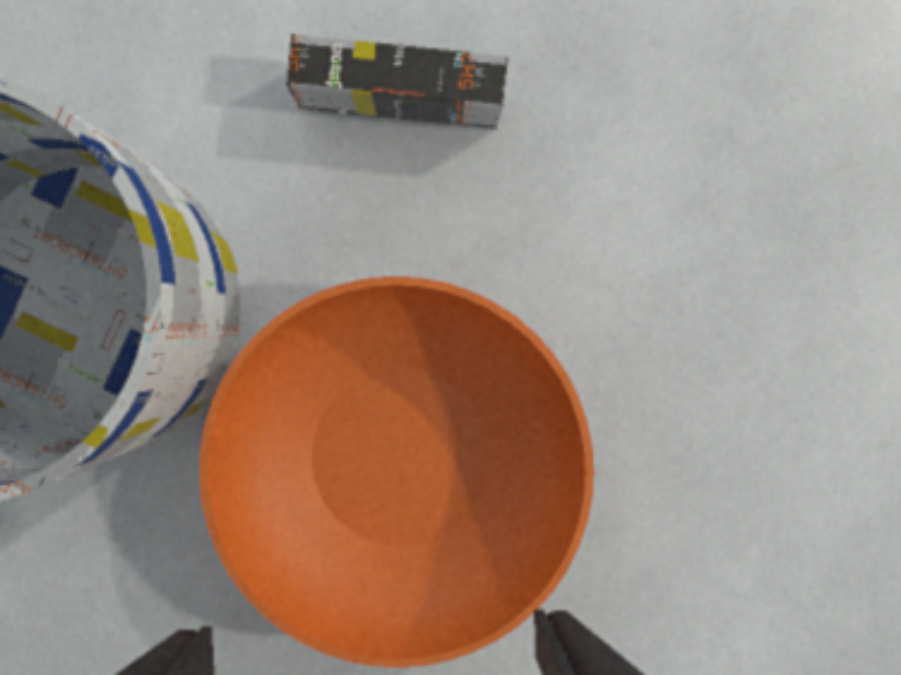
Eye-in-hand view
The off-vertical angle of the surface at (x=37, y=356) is 90°.
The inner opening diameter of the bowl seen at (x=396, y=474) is 12 cm.
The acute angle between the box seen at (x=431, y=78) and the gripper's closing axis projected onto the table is 8°.
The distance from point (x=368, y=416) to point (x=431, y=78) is 11 cm.
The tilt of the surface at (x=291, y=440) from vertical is 63°.
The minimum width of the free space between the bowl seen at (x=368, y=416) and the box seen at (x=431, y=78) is 6 cm.
